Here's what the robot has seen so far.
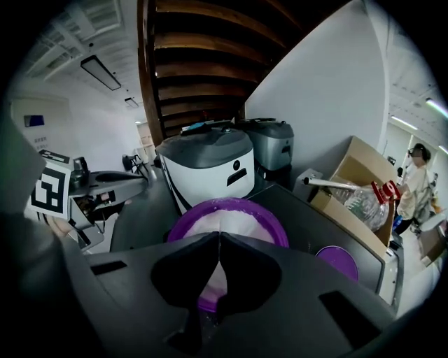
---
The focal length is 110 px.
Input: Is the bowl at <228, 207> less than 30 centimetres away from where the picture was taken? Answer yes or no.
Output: yes
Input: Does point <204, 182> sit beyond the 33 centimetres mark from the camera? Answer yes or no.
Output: yes
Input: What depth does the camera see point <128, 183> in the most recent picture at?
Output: Roughly 13.7 centimetres.
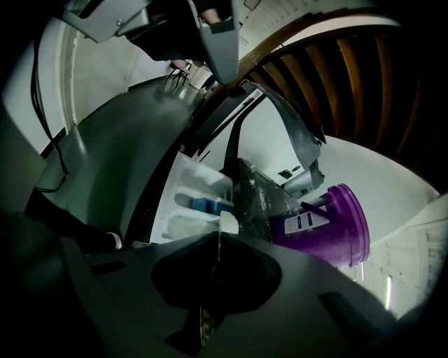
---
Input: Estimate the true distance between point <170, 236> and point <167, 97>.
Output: Best guess: 249.7 centimetres.
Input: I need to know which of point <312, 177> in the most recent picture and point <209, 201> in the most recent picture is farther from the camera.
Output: Point <312, 177> in the most recent picture is the more distant one.
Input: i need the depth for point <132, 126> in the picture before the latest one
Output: Around 287.1 centimetres.
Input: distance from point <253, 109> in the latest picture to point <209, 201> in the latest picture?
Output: It's about 48.1 centimetres.
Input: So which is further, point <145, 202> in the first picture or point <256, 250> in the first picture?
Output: Point <145, 202> in the first picture, I'd say.
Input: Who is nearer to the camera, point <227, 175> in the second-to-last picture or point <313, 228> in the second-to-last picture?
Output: Point <313, 228> in the second-to-last picture, it seems.
